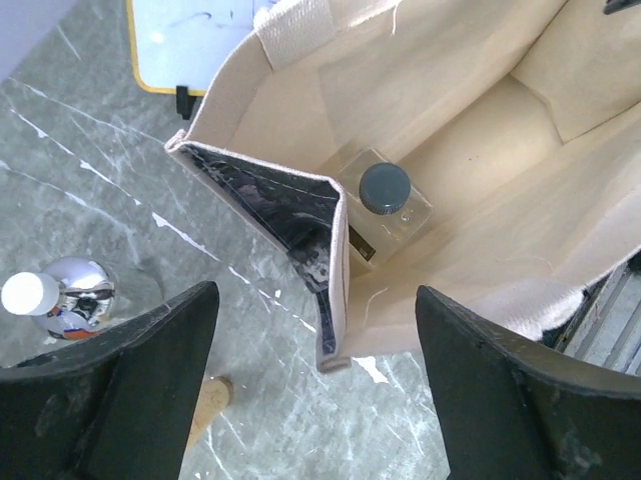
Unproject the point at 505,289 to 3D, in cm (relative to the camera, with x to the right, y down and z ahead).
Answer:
(8.4, 2.1, 17.7)

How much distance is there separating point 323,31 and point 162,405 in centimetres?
18.4

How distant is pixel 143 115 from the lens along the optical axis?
48.3cm

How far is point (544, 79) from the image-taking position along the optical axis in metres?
0.42

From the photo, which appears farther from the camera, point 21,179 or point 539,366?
point 21,179

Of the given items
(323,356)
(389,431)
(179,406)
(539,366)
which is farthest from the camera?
(389,431)

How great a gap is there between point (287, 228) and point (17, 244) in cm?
33.9

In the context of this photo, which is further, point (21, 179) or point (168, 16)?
point (21, 179)

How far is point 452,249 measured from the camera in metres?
0.35

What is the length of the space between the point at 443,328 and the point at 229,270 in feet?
1.18

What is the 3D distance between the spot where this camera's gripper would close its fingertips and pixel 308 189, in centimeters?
5.6

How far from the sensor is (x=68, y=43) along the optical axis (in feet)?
1.65

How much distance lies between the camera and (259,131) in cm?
22.7

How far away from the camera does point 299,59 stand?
209mm

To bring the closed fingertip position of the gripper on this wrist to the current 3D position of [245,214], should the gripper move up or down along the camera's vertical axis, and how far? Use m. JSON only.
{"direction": "up", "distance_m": 0.038}

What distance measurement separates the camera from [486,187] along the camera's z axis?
0.45 metres

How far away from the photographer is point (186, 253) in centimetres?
44.9

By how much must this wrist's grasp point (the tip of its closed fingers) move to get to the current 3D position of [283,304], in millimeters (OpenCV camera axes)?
(-41, 50, 287)

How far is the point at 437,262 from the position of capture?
0.33m

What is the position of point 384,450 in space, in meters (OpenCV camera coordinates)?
(0.067, 0.217, 0.406)

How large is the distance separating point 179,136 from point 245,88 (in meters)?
0.05

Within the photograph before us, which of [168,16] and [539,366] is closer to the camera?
[539,366]

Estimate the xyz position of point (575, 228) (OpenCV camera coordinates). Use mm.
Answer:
(131, -7, 199)

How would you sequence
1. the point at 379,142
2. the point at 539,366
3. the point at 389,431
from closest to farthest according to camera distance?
the point at 539,366 < the point at 379,142 < the point at 389,431

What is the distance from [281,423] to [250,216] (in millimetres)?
248

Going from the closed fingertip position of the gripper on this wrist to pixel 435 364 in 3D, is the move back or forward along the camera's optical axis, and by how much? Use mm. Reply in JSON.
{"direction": "back", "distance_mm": 29}

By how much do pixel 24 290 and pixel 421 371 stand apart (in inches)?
14.38
